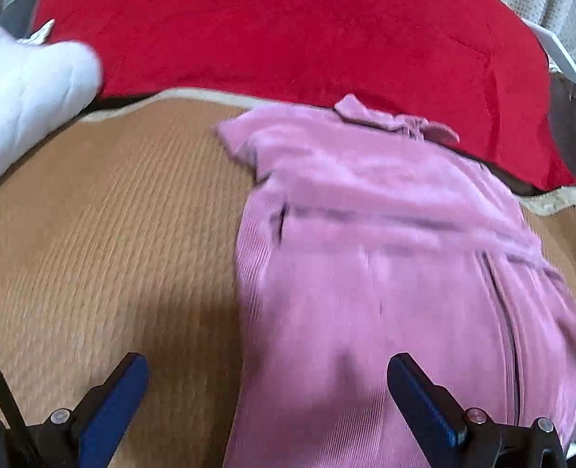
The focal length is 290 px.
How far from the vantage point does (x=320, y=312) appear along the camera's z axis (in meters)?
0.169

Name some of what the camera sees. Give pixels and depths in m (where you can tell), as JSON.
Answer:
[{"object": "pink ribbed collared dress", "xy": [384, 279], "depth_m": 0.199}, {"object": "tan woven mat", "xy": [89, 232], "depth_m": 0.204}, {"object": "red blanket", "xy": [291, 22]}]

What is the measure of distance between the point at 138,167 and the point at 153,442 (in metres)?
0.255

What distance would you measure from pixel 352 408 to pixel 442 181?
25.6 centimetres

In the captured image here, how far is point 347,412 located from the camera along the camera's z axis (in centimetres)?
12.8

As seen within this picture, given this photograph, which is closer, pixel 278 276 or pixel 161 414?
pixel 161 414

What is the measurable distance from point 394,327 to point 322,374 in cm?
6.3

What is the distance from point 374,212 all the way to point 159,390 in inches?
8.26

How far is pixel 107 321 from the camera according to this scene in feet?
0.521

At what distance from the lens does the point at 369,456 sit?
0.111 metres

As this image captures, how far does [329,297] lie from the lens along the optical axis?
0.585 feet

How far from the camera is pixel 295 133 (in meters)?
0.295

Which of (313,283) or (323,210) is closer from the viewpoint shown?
(313,283)

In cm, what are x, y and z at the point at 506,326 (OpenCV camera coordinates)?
(19.2, 7.0, 18.3)

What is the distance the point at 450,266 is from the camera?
21.9 centimetres

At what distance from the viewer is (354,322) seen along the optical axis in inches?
6.61

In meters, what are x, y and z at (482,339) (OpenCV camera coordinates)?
(0.156, 0.076, 0.176)

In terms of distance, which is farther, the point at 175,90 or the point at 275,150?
the point at 175,90
